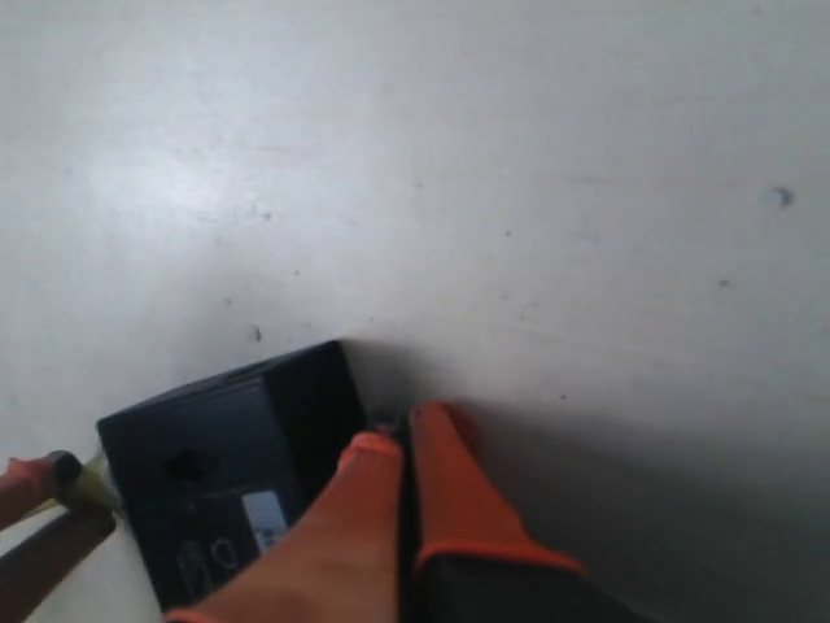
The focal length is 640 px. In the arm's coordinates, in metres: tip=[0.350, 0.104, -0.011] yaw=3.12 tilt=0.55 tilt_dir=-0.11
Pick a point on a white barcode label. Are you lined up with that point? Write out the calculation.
White barcode label: at (263, 509)
Spot straight below the gripper: (425, 442)
Gap right in the image ≈ -0.016 m
Gap up in the image ≈ -0.005 m
Image right, in the arm's axes = (cos(yaw), sin(yaw)) = (cos(3.12), sin(3.12)) = (-1.000, 0.022)
Image up, in the arm's axes = (-sin(yaw), cos(yaw)) = (-0.022, -1.000)
Move = gap right × image right + gap up × image up = -0.016 × (-1.000, 0.022) + (-0.005) × (-0.022, -1.000) = (0.016, 0.005) m
Goal = tip + move = (0.350, 0.104) + (0.016, 0.005) = (0.366, 0.109) m
Distance to move = √(0.016² + 0.005²) = 0.017 m
Lined up (within 0.02 m)? 0.017 < 0.02, so yes
